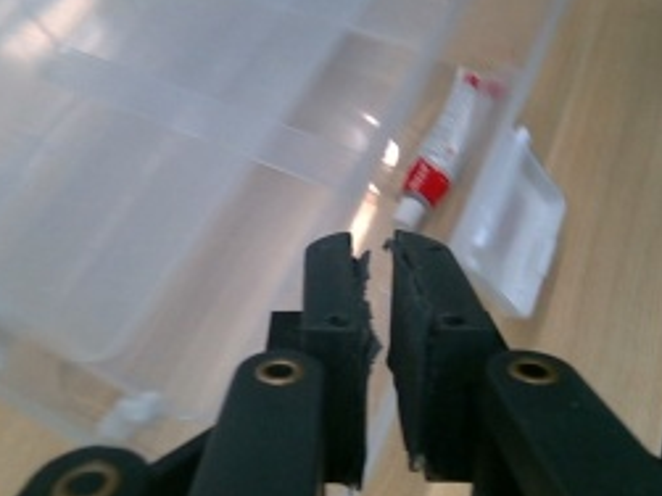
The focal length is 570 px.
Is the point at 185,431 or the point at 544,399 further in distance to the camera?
the point at 185,431

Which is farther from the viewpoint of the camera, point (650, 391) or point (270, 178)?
point (270, 178)

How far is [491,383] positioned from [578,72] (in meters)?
0.38

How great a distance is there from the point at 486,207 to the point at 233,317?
0.522 feet

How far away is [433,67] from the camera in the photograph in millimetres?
401

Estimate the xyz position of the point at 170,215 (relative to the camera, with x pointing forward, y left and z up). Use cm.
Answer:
(35.1, 9.9, 2.0)

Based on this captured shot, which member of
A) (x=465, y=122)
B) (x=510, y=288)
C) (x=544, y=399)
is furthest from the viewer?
(x=465, y=122)

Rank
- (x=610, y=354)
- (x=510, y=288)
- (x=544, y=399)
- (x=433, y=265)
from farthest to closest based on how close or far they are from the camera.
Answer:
(x=610, y=354), (x=510, y=288), (x=433, y=265), (x=544, y=399)

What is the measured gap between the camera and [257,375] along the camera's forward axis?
7.2 cm

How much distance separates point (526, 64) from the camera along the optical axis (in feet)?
1.26

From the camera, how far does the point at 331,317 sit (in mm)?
82

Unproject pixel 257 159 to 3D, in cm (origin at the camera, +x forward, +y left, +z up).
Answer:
(37.3, 4.9, 5.8)

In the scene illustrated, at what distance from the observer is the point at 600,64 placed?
1.291 ft

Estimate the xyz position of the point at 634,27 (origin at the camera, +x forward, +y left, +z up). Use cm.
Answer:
(40.7, -21.3, 15.5)

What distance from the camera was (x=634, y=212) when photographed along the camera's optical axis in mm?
338

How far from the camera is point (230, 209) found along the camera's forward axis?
0.36m

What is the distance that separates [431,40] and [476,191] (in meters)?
0.20

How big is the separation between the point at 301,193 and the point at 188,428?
0.506ft

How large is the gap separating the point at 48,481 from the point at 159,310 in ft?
0.92

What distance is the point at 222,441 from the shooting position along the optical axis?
6.1cm

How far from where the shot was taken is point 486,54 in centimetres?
40.6

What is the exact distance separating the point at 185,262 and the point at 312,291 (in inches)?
10.55

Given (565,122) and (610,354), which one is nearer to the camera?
(610,354)
